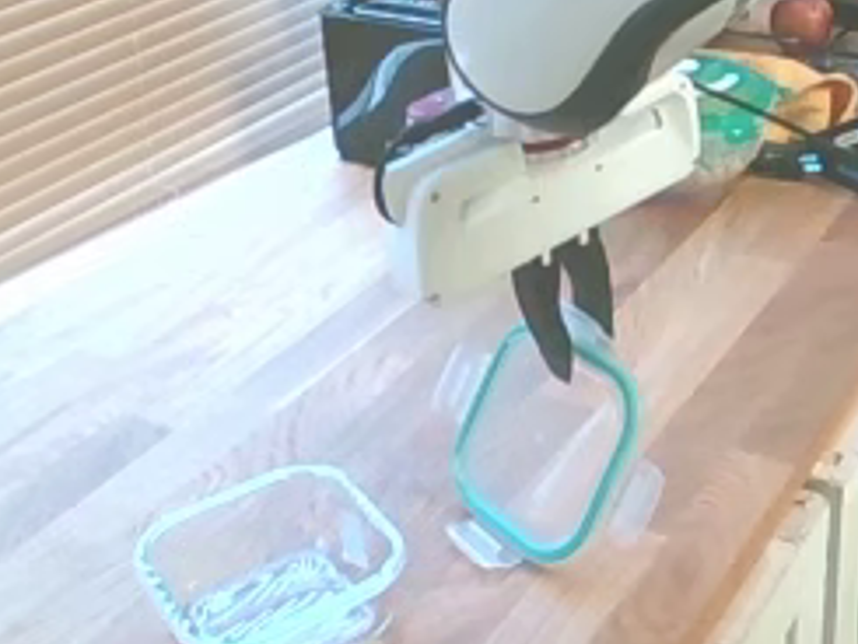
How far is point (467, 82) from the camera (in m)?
0.573
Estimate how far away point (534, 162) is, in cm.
72.7
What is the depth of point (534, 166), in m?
0.728
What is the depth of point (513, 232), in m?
0.731
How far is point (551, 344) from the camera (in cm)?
80.0
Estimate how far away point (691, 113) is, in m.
0.778
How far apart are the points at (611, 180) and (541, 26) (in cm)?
23.6
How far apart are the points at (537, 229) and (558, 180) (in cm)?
2.9
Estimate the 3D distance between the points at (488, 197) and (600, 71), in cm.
18.9
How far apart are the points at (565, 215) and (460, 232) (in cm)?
6.9
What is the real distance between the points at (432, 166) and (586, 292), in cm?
14.7
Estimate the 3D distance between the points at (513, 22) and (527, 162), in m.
0.186
